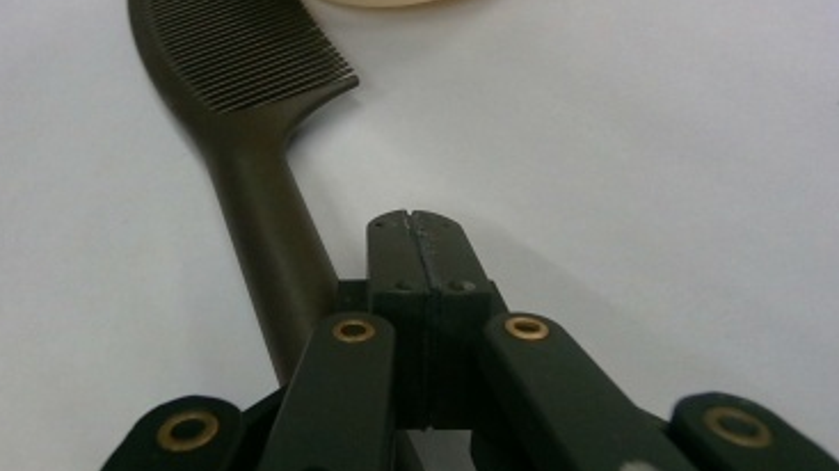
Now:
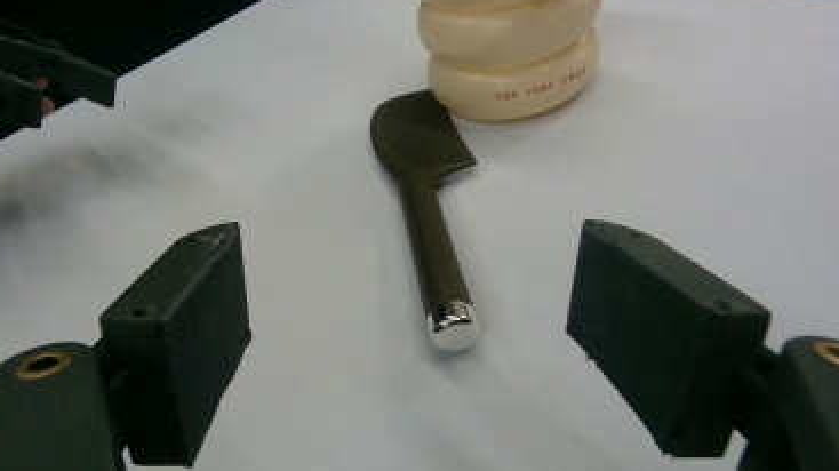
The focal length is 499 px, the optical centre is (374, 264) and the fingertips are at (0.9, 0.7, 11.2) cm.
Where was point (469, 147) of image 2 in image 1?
[344, 53]
